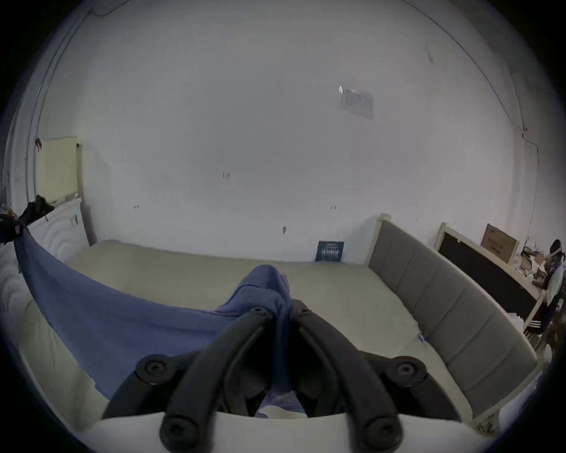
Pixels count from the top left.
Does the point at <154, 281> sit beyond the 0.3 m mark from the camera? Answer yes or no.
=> Yes.
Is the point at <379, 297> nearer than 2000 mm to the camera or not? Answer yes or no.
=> Yes.
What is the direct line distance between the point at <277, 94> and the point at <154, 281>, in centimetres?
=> About 112.3 cm.
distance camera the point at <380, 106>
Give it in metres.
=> About 0.751 m.
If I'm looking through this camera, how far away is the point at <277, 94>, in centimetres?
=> About 71.1 cm.
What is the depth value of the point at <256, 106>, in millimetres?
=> About 728 mm.
